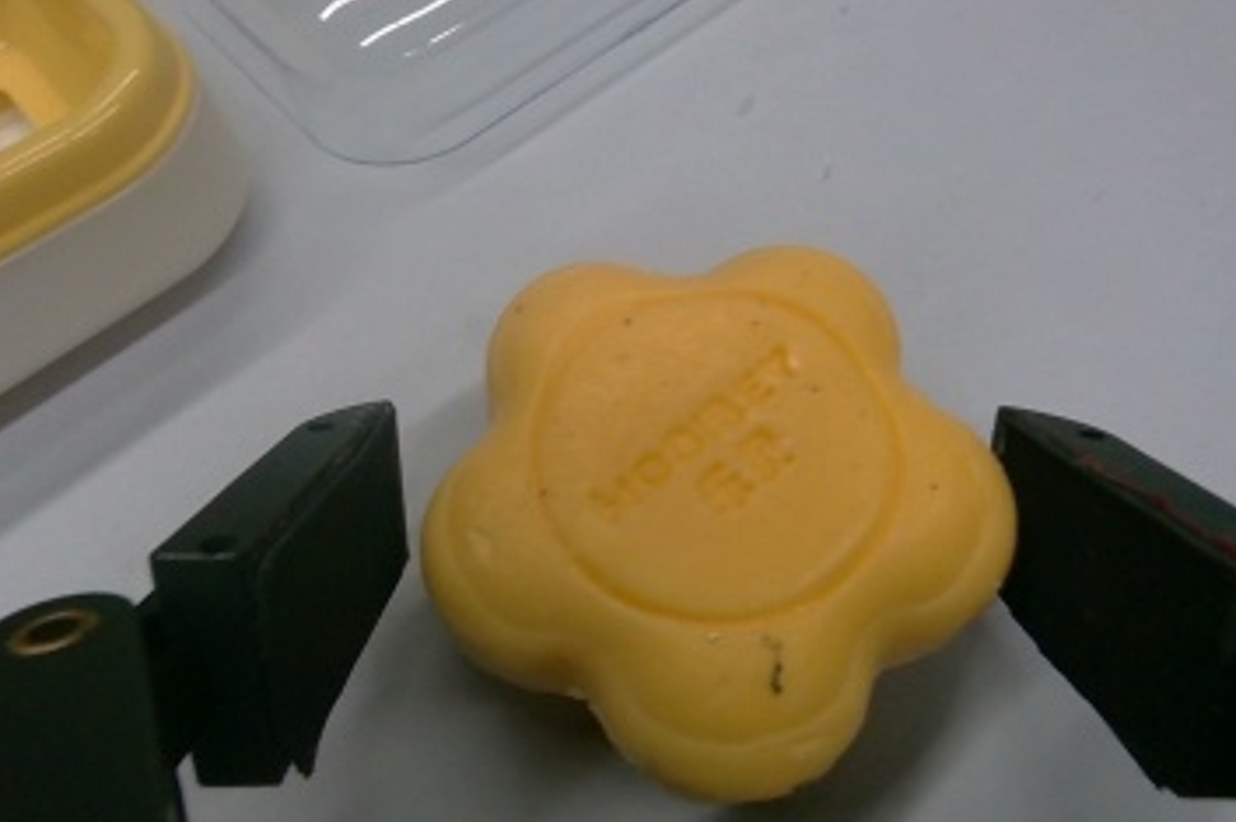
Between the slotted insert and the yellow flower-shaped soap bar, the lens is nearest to the yellow flower-shaped soap bar.
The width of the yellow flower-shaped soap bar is 0.058 m.
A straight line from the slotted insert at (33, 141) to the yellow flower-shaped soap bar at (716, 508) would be 0.102 m long.
